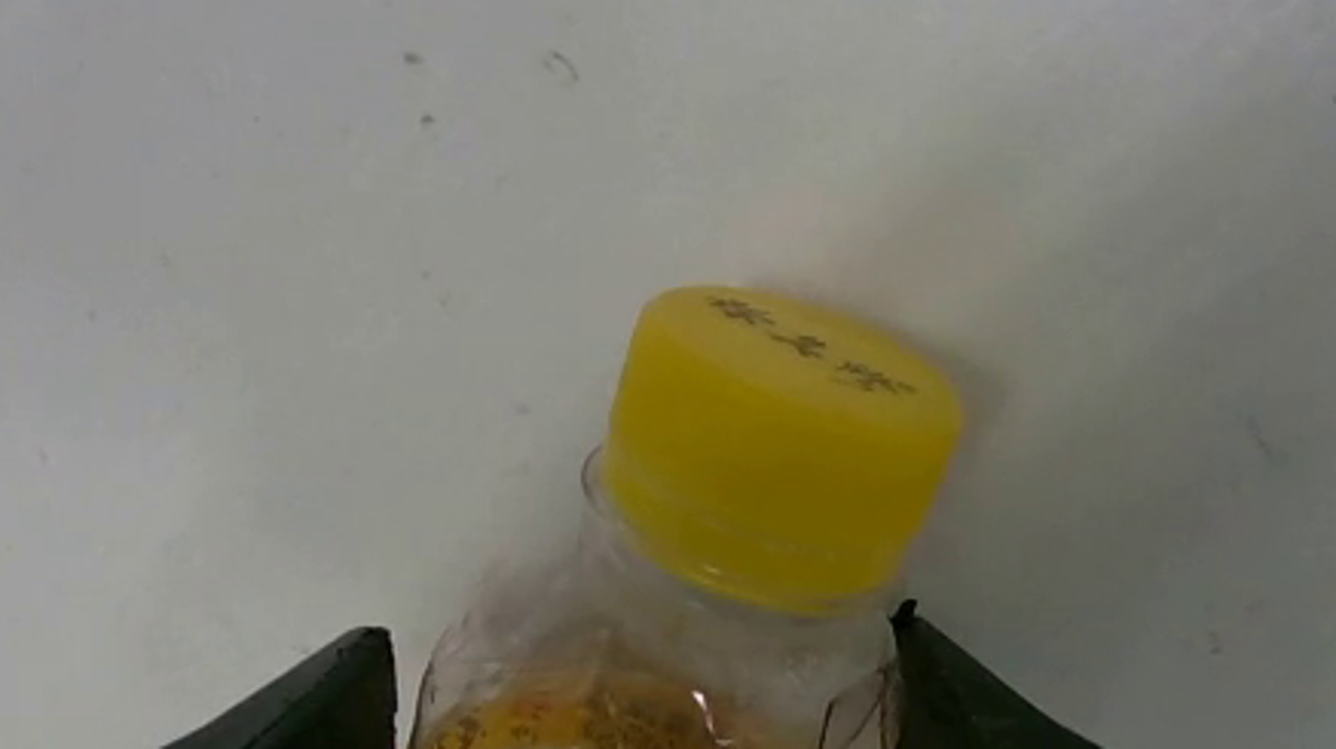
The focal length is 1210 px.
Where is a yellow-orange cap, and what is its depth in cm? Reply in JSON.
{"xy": [784, 438], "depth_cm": 10.9}
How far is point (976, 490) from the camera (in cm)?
13.6
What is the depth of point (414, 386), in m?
0.157
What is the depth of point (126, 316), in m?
0.169
